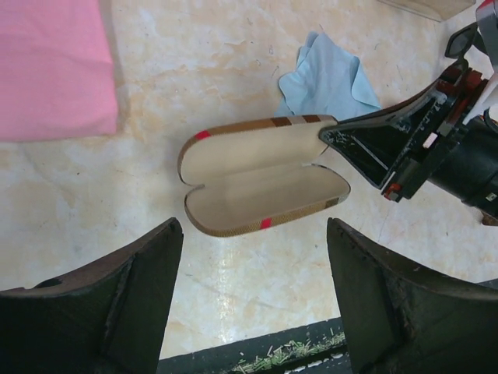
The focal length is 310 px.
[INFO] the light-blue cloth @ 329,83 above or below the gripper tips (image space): Above
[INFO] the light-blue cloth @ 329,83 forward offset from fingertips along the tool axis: 0.248 meters
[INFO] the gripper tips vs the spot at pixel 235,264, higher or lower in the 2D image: Higher
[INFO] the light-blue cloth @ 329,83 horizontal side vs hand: Right
